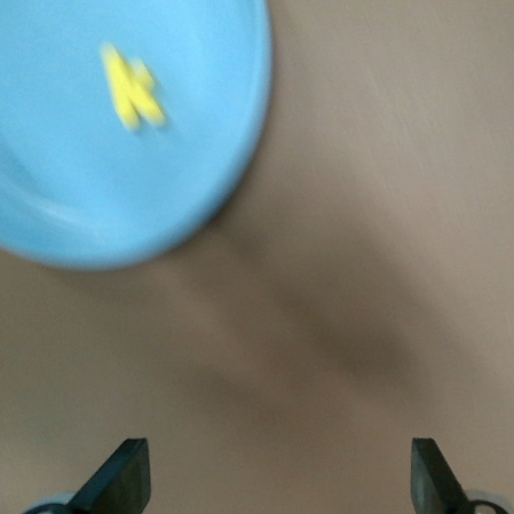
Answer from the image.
In the pointing direction, the distance still to close between the jaws and the blue plate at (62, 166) is 0.073 meters.
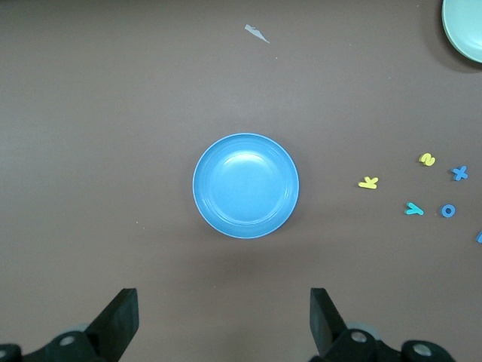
In the pointing direction, the distance still to close between the jaws and the blue plate at (245, 180) is 0.399 meters.
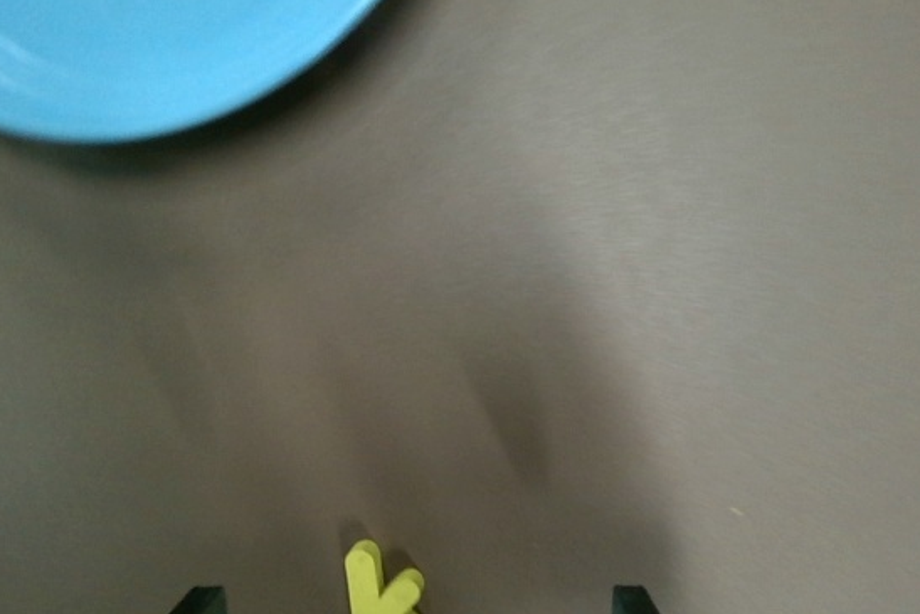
In the pointing direction, the distance still to close between the jaws and the blue plate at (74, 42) is 0.022 meters.
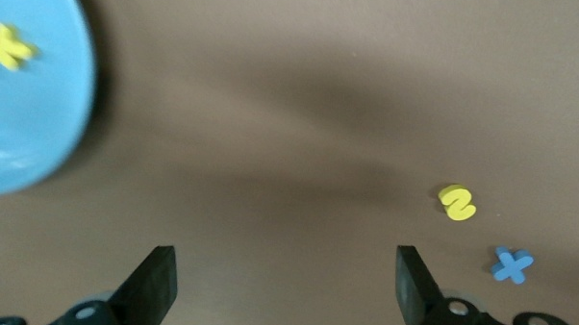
In the pointing direction, the distance still to close between the jaws and the blue plate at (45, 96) is 0.087 meters.
